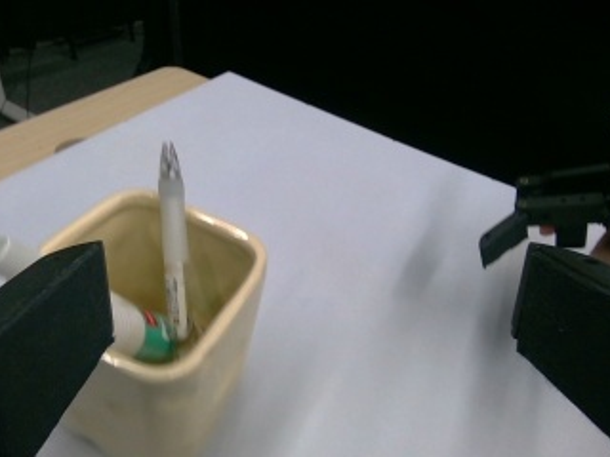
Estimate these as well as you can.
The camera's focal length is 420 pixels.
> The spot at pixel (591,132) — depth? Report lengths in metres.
The depth is 1.007 metres.
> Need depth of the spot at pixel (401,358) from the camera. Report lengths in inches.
Roughly 11.6 inches from the viewpoint.
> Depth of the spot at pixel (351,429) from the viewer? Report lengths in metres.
Looks like 0.248 metres.
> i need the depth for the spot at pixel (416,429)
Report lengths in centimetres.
It's about 25.9 centimetres away.
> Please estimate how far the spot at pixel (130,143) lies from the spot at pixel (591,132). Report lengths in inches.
It comes to 41.1 inches.
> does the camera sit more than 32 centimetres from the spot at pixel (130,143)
yes
